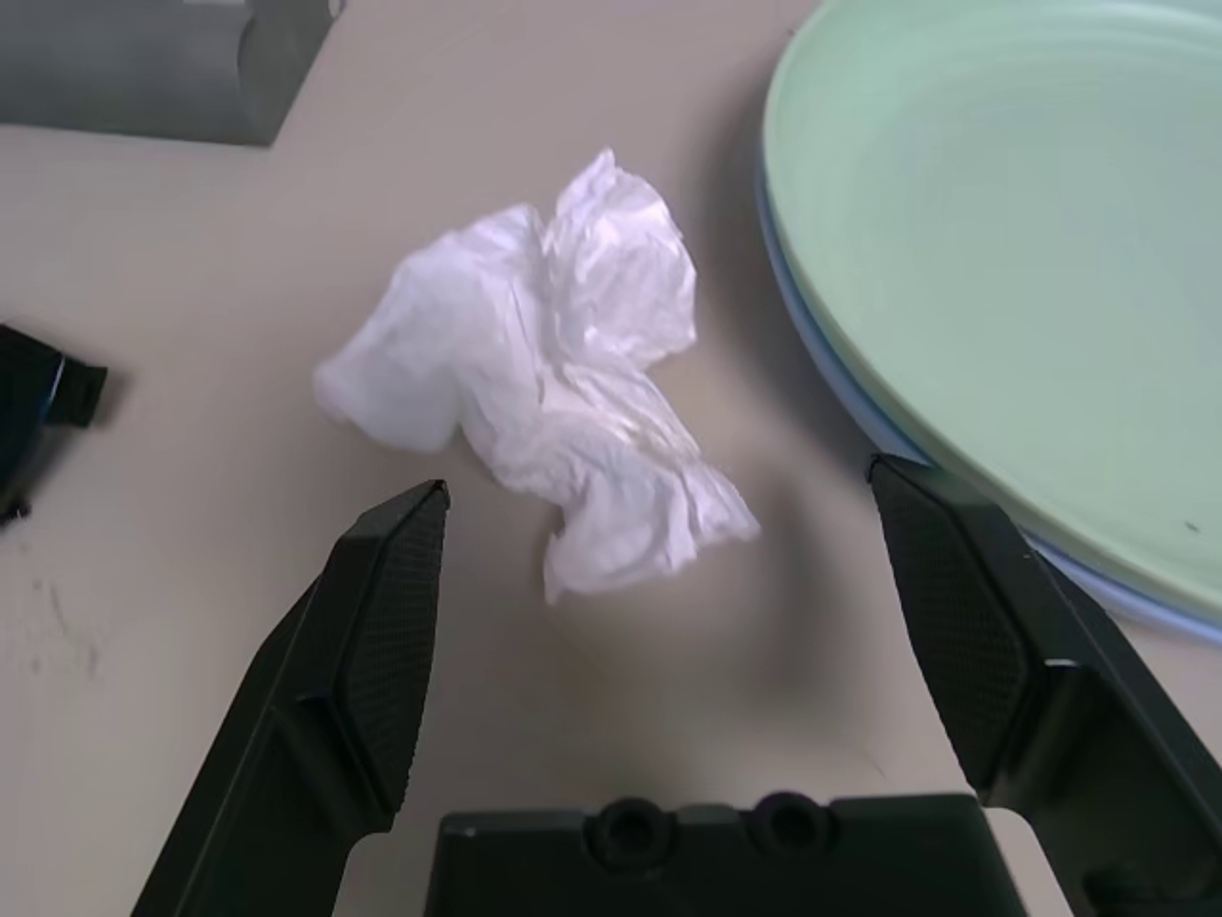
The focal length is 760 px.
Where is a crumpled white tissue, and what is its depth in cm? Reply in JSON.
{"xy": [545, 375], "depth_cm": 14.8}
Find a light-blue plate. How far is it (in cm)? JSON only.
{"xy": [1125, 595], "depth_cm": 12.8}
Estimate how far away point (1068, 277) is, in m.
0.175
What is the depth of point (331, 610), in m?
0.089
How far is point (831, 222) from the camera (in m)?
0.177
